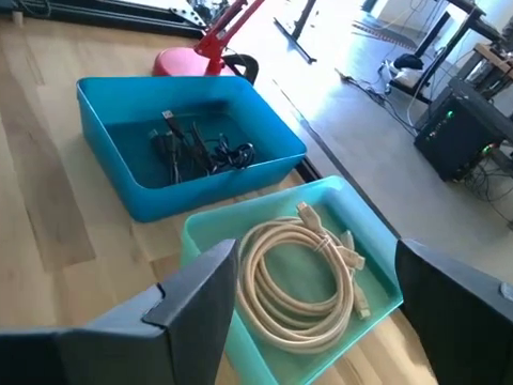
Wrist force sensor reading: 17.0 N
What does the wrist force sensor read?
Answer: The wrist force sensor reads 17.0 N.
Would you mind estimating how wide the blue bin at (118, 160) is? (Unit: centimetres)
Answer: 26.0
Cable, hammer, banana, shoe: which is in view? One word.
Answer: Cable
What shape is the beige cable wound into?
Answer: A round coil
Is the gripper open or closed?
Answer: The gripper is open.
